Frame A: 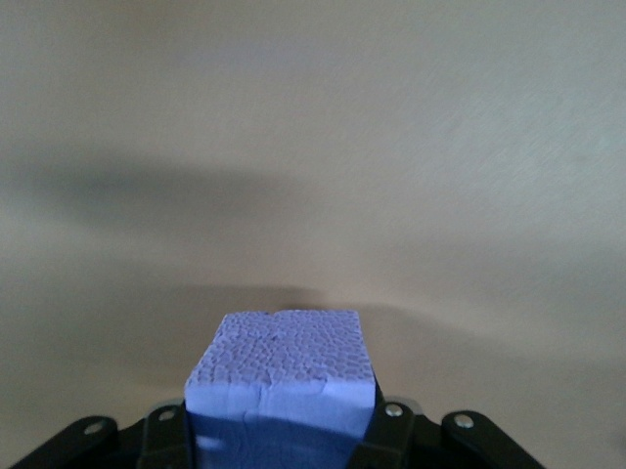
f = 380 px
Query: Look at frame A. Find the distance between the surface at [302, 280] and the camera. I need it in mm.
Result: 207 mm
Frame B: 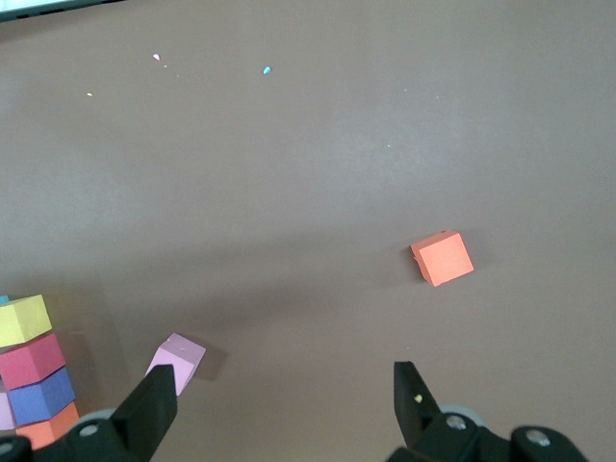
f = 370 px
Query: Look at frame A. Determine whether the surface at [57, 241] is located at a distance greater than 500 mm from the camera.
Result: no
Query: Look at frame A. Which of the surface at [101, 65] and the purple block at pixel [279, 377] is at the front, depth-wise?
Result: the purple block at pixel [279, 377]
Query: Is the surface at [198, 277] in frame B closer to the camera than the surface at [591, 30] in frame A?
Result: no
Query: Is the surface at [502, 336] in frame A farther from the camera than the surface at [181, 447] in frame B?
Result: no
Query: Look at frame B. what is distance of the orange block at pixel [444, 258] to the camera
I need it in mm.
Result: 530 mm
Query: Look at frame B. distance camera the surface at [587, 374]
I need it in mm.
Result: 596 mm
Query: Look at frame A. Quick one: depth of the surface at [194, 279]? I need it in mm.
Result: 211 mm
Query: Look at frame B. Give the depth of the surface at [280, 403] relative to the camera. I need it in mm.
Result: 633 mm
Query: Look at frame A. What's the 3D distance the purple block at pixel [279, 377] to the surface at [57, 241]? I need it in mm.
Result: 171 mm
